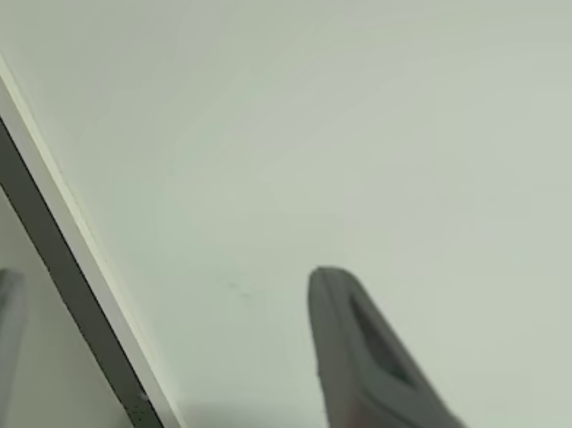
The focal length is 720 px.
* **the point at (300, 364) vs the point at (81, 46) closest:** point at (81, 46)
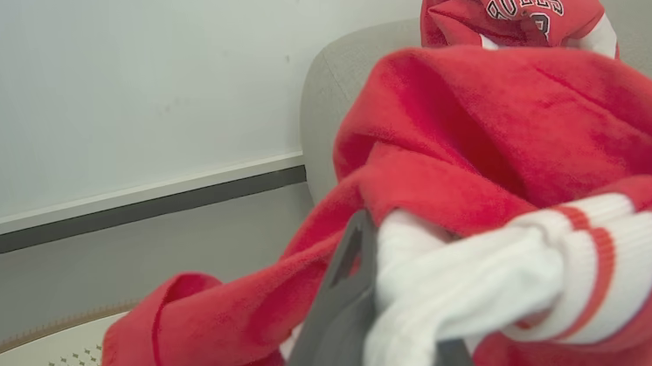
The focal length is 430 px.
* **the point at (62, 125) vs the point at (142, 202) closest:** point at (62, 125)
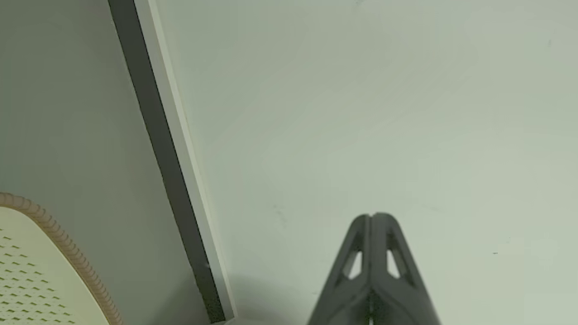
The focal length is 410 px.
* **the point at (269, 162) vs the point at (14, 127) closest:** point at (14, 127)
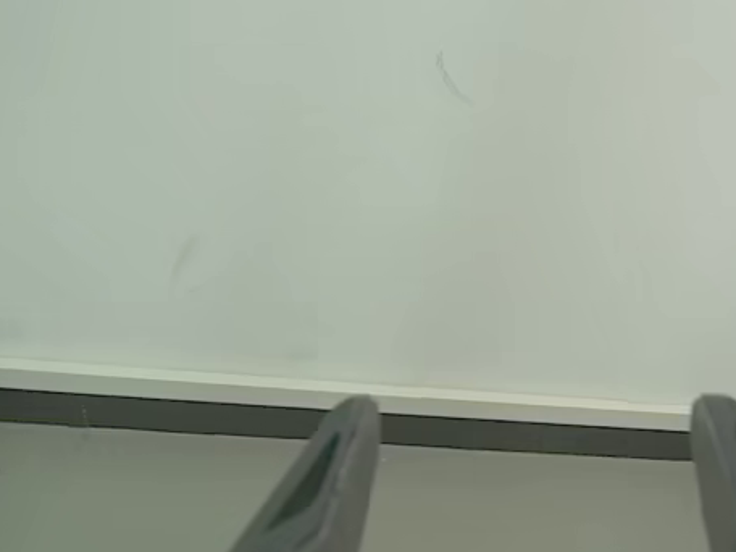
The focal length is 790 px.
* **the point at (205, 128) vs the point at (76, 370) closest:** point at (205, 128)
